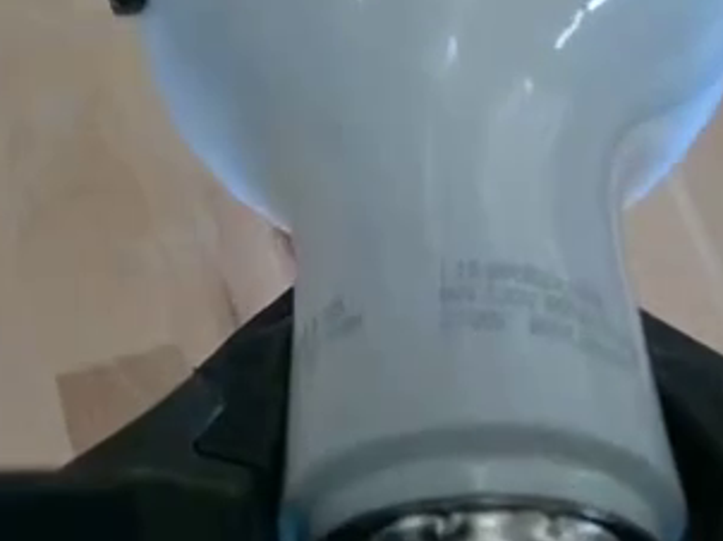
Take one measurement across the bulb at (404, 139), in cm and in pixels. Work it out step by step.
Real size ≈ 7.0 cm
Edge pixels: (186, 136), (691, 143)
Apparent size = √((691 − 186)² + (143 − 136)²) = 505 px
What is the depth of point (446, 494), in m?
0.060
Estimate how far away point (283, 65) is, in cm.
9.1
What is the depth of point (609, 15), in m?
0.089
